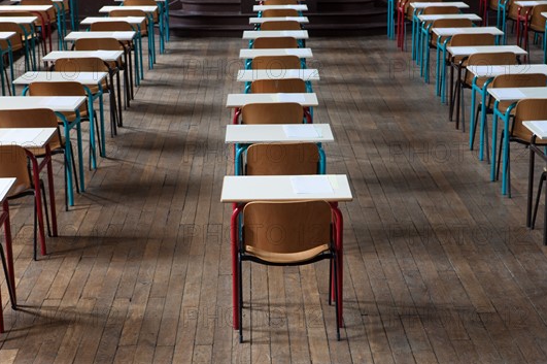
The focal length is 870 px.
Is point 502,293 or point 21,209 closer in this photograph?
point 502,293

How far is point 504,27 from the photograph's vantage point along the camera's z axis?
12050 mm

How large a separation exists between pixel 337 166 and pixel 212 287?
8.16ft

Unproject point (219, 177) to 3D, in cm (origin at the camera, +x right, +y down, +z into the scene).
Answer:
(-42, -3, 683)

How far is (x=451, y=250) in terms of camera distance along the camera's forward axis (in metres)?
5.38

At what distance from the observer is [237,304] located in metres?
4.38

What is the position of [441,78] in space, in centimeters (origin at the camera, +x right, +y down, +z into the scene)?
(182, -111, 940)

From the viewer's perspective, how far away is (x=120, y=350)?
421cm

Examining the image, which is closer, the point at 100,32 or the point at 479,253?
the point at 479,253

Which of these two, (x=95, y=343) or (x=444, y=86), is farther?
(x=444, y=86)

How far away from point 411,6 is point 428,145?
4310 mm

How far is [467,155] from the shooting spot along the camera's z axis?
7370 mm

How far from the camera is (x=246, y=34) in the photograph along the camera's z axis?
356 inches

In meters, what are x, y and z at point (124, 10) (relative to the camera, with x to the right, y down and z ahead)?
(-1.85, -2.11, 10.78)

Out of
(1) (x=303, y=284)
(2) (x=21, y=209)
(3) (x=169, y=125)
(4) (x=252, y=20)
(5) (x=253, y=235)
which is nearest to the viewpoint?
(5) (x=253, y=235)

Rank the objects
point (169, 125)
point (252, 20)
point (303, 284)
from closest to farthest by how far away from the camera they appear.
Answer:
point (303, 284), point (169, 125), point (252, 20)

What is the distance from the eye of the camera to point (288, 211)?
158 inches

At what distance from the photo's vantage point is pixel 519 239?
5.52m

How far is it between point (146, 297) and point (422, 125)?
14.2ft

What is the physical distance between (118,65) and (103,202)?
2.69m

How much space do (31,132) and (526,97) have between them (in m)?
3.38

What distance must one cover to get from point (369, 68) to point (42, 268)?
6.82 m

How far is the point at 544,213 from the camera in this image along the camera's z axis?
18.8ft
